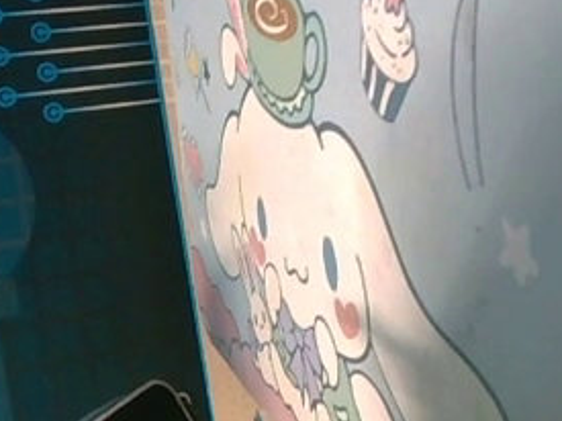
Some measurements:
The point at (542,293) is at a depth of 0.069 metres.
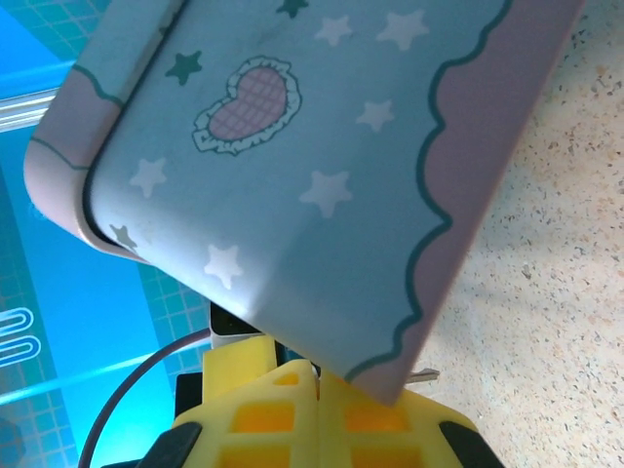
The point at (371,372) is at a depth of 0.061 metres.
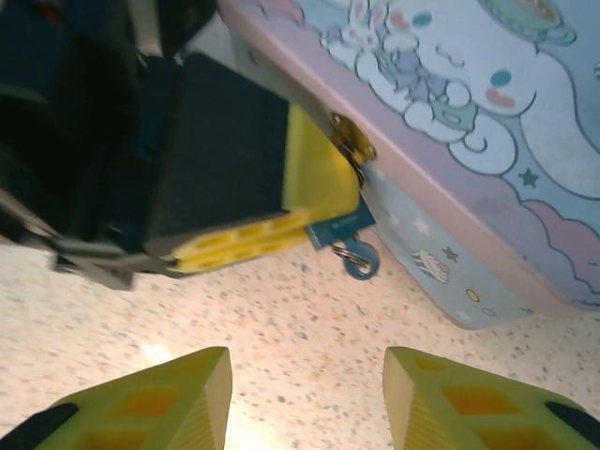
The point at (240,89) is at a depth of 0.105 metres.
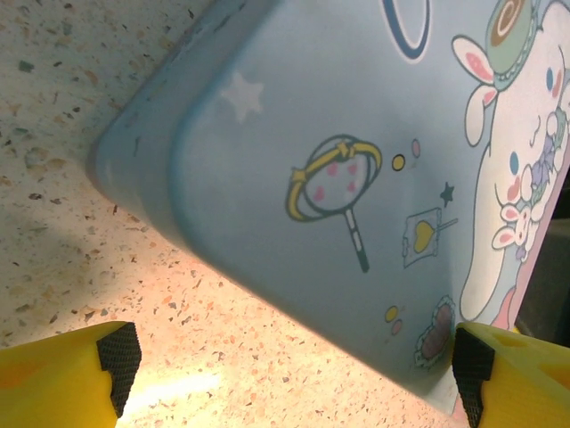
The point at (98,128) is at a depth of 0.100 metres.
